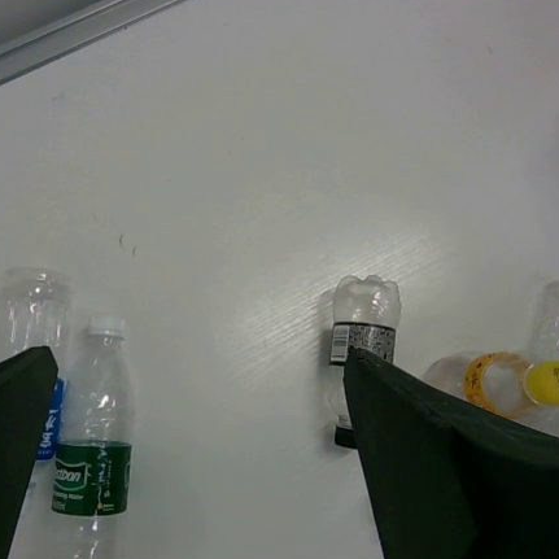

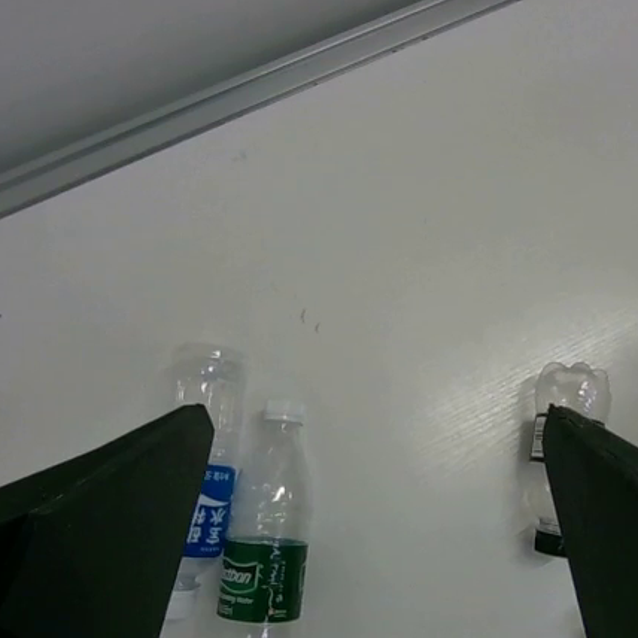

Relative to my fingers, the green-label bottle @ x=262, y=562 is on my left.
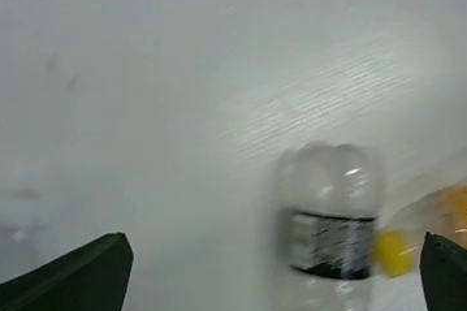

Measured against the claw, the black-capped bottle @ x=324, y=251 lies right.
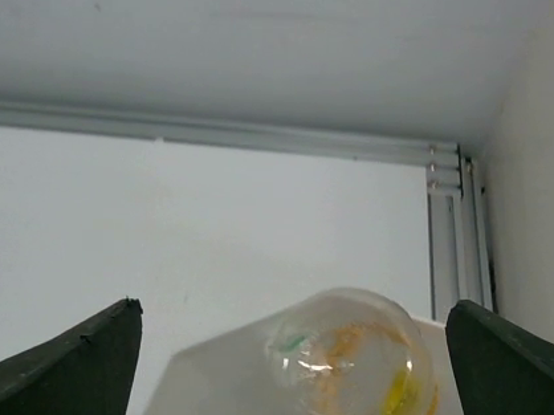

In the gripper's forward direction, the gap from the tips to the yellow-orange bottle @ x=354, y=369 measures 4.0 centimeters.
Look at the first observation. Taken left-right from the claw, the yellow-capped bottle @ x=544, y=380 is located 23.8 centimeters right.
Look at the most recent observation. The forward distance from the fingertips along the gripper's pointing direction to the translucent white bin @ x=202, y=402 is 2.9 centimeters.
